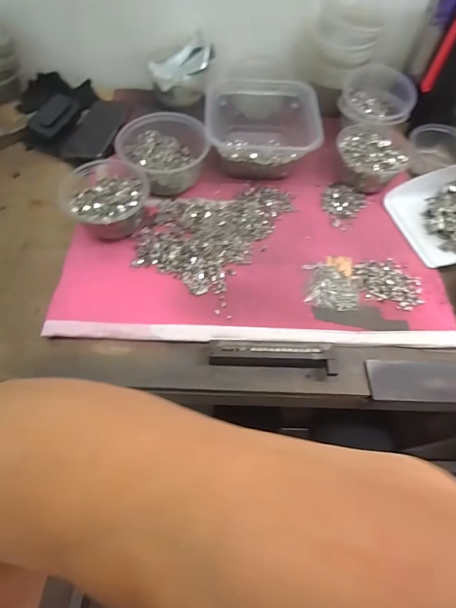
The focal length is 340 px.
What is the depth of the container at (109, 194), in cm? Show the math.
Edges: (59, 196), (149, 196)
Actual size ≈ 12.7 cm
Size in pixels = 149 - 59 = 90 px
Distance = focal length × actual size / size in pixels = 340 × 12.7 / 90 = 48.0 cm
